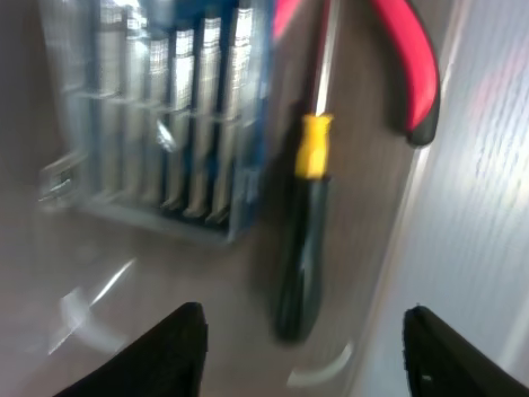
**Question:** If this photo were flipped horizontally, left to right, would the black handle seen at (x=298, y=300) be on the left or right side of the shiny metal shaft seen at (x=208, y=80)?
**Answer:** left

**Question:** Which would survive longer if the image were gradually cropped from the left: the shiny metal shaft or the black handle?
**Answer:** the black handle

